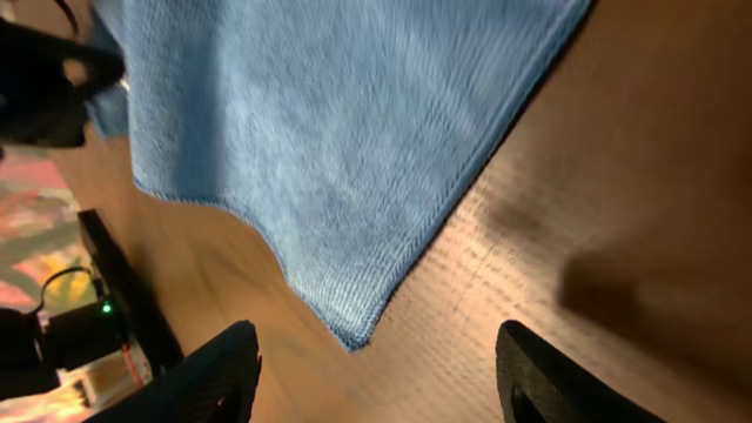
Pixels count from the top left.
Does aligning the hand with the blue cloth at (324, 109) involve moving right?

No

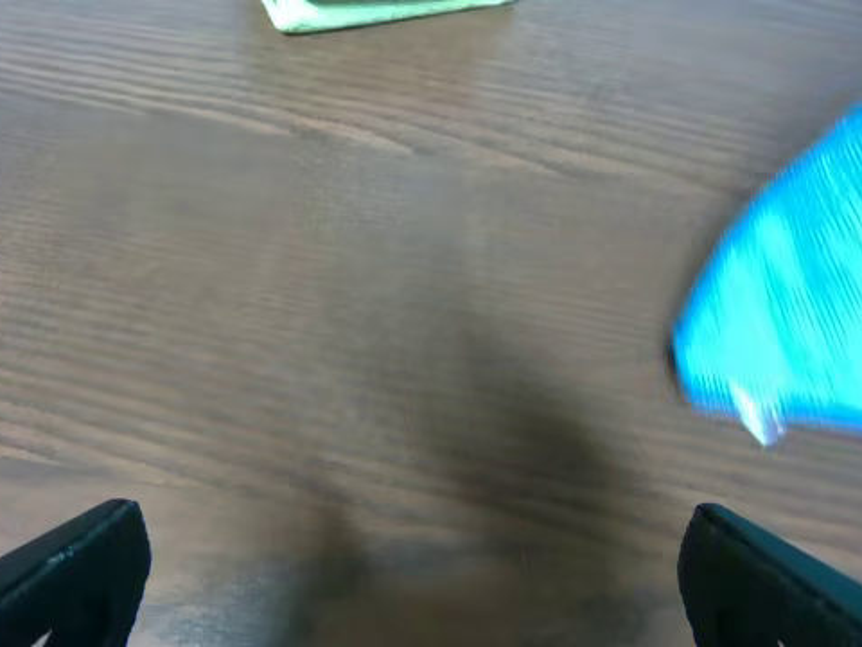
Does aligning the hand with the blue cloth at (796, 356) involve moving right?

Yes

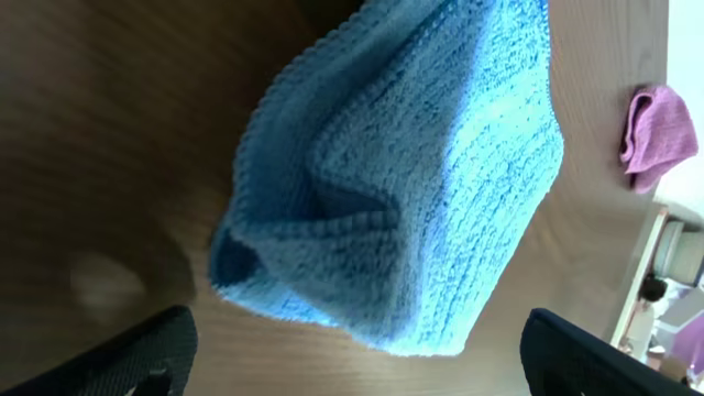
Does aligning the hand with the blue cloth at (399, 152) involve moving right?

Yes

